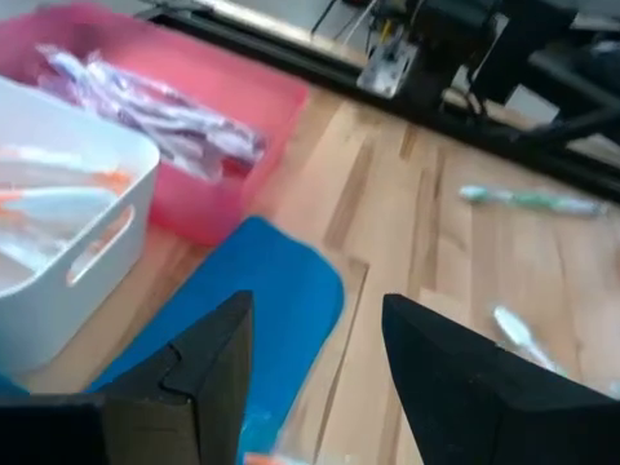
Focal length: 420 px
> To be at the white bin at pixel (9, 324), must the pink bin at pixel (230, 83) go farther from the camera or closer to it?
closer
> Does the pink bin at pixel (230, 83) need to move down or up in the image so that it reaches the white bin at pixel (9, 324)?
down
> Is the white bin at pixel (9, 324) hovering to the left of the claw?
yes
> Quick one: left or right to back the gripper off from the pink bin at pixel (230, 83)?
right
